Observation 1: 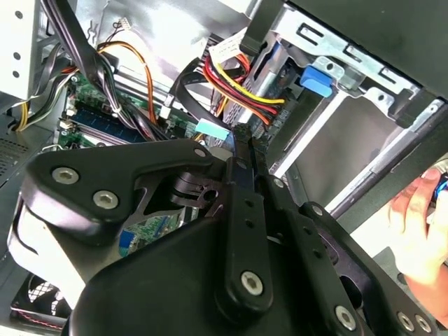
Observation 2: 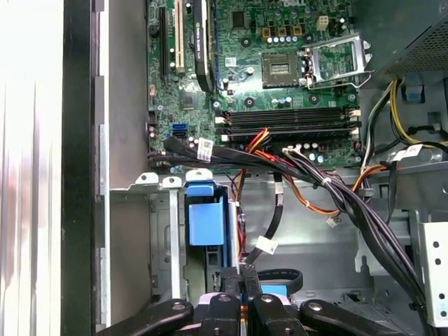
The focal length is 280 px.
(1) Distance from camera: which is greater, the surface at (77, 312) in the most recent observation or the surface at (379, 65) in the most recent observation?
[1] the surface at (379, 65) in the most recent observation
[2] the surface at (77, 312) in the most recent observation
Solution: 1
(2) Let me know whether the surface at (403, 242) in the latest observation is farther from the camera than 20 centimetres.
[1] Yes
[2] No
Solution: 1
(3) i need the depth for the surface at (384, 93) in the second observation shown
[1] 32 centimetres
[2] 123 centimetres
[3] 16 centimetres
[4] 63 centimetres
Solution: 1
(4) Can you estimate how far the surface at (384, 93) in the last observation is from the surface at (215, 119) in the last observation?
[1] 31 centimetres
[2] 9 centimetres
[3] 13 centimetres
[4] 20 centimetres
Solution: 4
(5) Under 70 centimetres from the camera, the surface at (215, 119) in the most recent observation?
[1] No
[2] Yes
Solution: 2
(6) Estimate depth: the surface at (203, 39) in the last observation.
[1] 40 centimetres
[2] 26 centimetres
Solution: 2
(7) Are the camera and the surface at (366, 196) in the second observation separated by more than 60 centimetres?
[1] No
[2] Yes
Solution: 1
